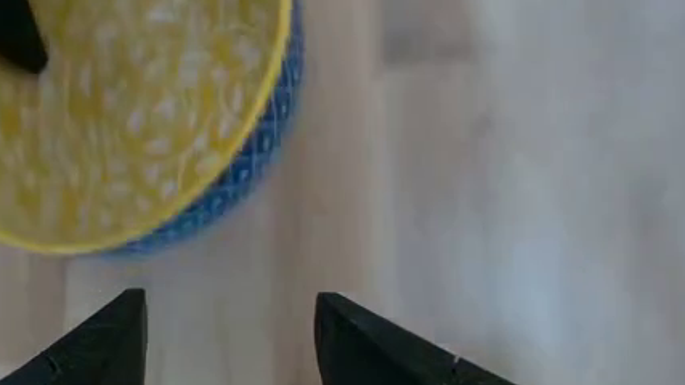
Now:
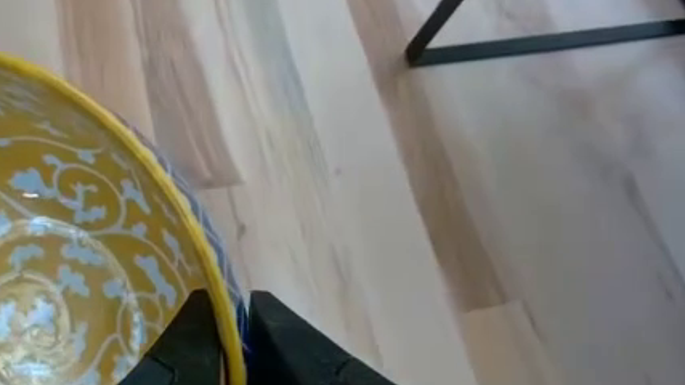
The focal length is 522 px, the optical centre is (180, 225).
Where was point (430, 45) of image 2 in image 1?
out of view
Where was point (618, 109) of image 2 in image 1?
out of view
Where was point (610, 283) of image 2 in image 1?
out of view
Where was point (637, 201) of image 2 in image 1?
out of view
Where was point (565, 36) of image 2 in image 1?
out of view
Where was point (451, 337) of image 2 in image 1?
out of view
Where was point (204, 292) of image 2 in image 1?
on the gripper
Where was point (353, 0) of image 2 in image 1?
out of view
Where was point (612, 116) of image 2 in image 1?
out of view
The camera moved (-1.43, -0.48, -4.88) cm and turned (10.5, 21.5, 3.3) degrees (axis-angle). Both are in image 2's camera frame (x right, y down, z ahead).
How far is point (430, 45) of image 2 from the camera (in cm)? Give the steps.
Same point in image 1: out of view, so can't triangulate
Depth by eye ≈ 32.9 cm
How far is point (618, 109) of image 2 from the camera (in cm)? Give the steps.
Same point in image 1: out of view, so can't triangulate
Depth by eye ≈ 31.8 cm
